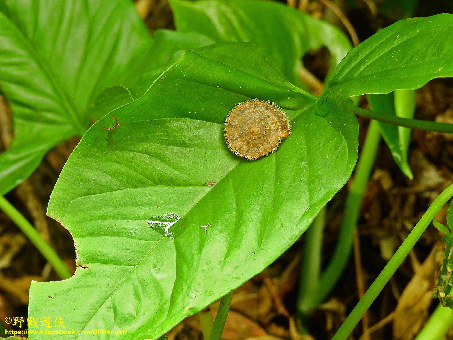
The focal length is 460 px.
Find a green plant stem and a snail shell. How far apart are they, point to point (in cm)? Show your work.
Green plant stem: pixel (348, 217), depth: about 20.8 cm
Snail shell: pixel (256, 128), depth: about 14.4 cm
Offset across the image: about 5.7 cm
Depth offset = 20.8 - 14.4 = 6.4 cm
Distance = sqrt(offset across the image^2 + depth offset^2) = sqrt(5.7^2 + 6.4^2) = 8.6 cm
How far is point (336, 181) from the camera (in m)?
0.13
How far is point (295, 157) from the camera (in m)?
0.14
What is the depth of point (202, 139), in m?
0.15
